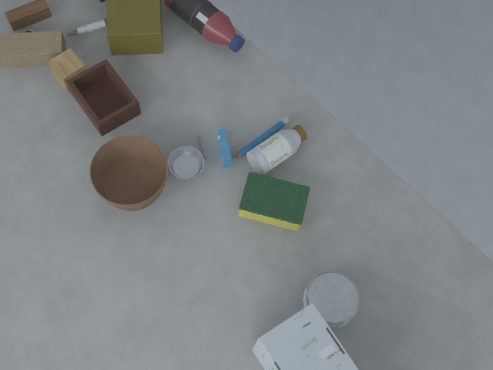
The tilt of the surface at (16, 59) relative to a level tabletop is 89 deg.
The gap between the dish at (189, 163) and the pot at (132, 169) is 1.0 centimeters.
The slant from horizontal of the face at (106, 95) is 0 deg.
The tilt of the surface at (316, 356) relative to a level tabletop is 0 deg.
